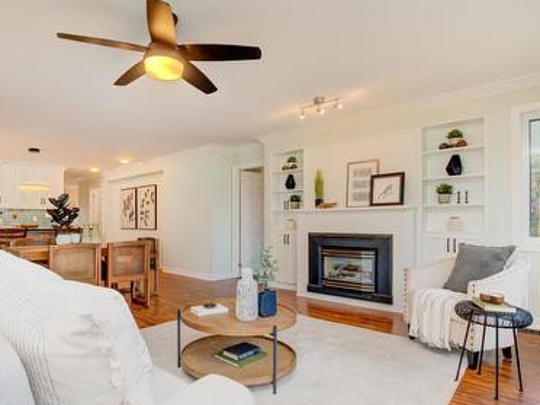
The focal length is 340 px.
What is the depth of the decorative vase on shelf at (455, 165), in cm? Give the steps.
Edge pixels: (454, 154), (454, 176)
Physical size ~ 25.1 cm
Apparent size = 176 - 154 = 22 px
Distance = focal length * physical size / apparent size = 340 * 25.1 / 22 = 387.9 cm
